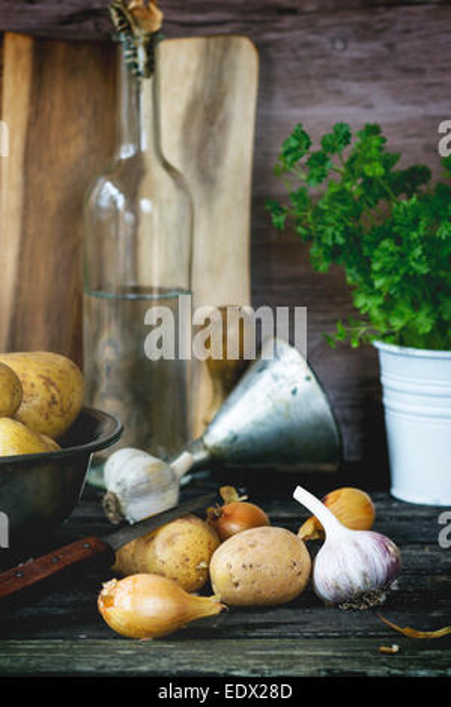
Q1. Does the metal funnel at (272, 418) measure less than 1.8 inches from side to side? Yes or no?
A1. no

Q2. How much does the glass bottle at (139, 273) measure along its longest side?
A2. about 12.8 inches

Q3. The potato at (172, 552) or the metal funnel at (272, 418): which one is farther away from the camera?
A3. the metal funnel

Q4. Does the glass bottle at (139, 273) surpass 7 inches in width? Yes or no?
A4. no

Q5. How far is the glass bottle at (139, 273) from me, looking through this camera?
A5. about 39.9 inches

